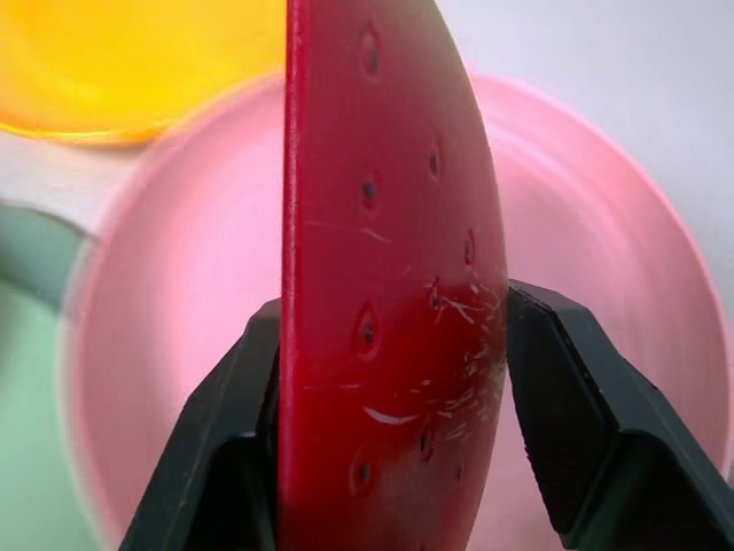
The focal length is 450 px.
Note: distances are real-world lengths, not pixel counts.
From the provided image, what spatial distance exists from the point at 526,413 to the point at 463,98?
0.191ft

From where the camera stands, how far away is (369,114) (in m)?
0.060

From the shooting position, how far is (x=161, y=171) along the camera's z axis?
17.2cm

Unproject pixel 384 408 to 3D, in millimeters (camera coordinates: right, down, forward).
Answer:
(3, 18, 62)

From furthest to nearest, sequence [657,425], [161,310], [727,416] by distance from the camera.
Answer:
[161,310]
[727,416]
[657,425]

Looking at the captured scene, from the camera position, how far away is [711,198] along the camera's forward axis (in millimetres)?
174

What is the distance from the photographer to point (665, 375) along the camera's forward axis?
14.7 centimetres

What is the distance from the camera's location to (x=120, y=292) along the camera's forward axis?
0.510 feet

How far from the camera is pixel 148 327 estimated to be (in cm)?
15.3

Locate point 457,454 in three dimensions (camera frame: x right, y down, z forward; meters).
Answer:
(0.017, 0.031, 0.078)

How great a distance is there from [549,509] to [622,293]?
0.367 feet

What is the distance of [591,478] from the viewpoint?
0.209 ft

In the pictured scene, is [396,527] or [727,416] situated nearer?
[396,527]

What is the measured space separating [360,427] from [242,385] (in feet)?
0.062

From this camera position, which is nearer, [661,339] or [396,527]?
[396,527]

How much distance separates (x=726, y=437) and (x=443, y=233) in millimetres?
116

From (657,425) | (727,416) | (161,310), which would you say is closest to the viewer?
(657,425)

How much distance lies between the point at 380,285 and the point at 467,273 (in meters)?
0.020

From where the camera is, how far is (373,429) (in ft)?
0.201

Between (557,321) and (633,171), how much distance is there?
0.433 ft

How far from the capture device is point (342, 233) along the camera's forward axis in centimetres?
5.7

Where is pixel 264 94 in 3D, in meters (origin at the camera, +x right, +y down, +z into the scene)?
(-0.038, -0.072, 0.180)

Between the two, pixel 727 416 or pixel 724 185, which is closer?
pixel 727 416
